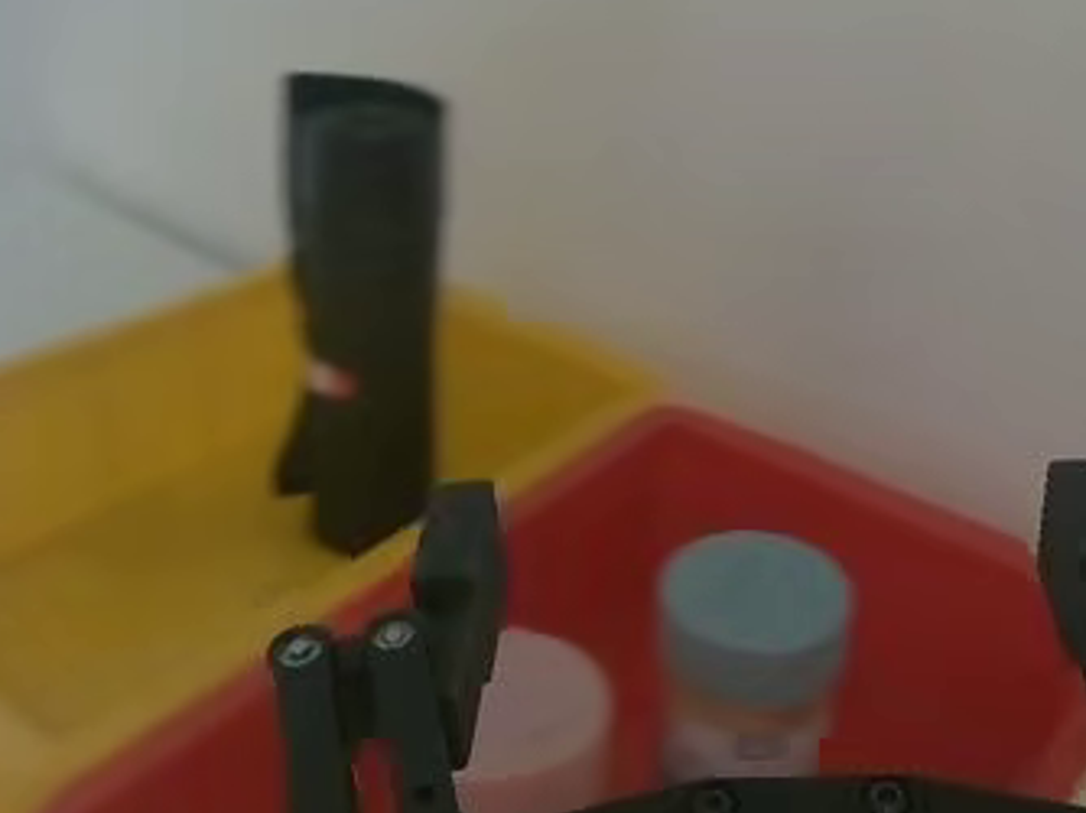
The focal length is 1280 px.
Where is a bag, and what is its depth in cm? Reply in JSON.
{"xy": [356, 323], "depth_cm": 38.9}
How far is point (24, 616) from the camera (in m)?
0.40
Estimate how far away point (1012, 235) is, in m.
0.39
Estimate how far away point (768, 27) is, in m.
0.42
